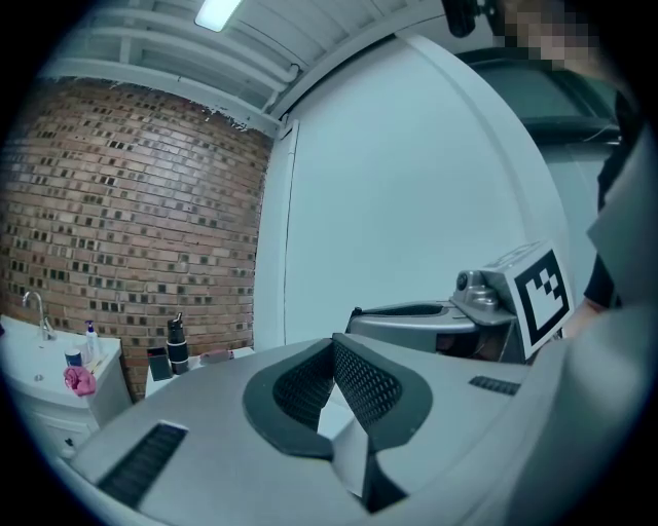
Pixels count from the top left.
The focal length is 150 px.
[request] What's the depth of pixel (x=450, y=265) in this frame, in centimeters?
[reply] Around 32.3 cm
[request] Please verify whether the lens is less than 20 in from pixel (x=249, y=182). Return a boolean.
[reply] False
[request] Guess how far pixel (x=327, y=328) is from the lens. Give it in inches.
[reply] Around 22.0 in
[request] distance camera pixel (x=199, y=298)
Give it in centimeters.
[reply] Around 75.5 cm
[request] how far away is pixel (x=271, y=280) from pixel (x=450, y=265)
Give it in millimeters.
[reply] Around 830 mm
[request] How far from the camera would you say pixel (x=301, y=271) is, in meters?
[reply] Around 0.695 m
